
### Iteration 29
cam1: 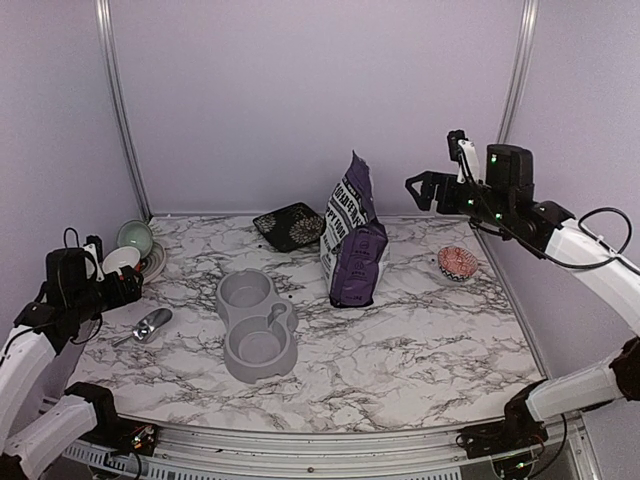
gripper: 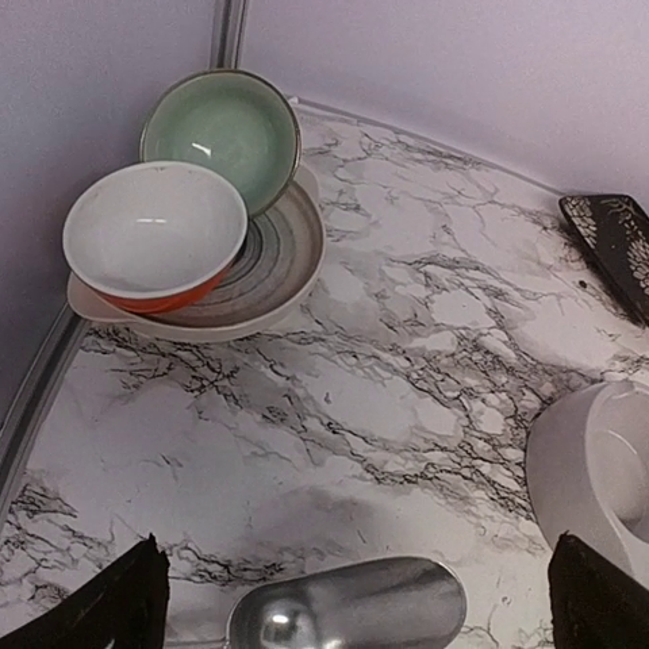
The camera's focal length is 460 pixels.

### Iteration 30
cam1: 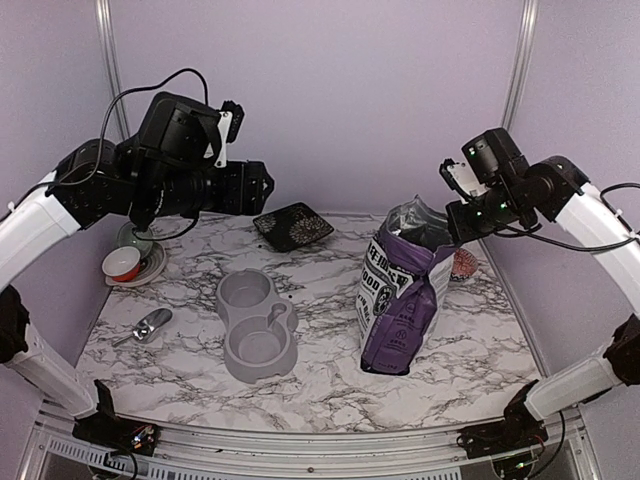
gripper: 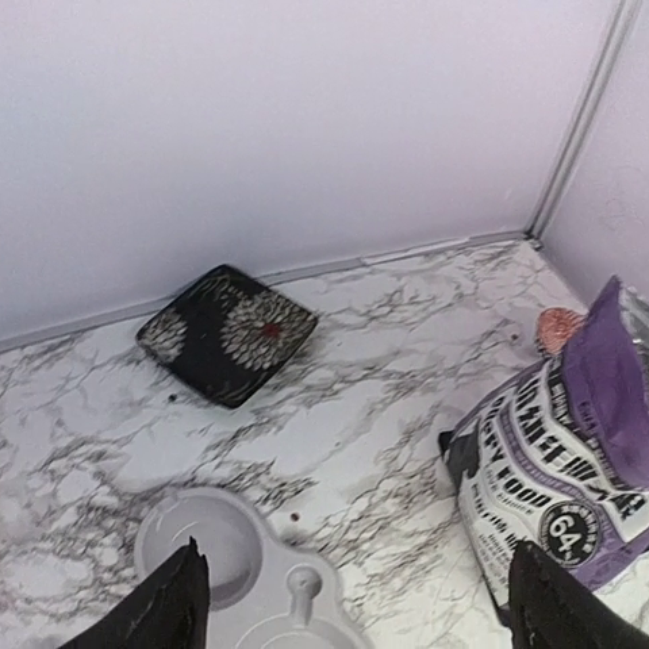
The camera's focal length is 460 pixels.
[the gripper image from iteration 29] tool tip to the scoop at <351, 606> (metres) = 0.13
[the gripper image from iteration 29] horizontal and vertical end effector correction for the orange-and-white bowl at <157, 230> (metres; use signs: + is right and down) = [-0.13, -0.03]
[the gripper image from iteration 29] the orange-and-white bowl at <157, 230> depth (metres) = 0.29
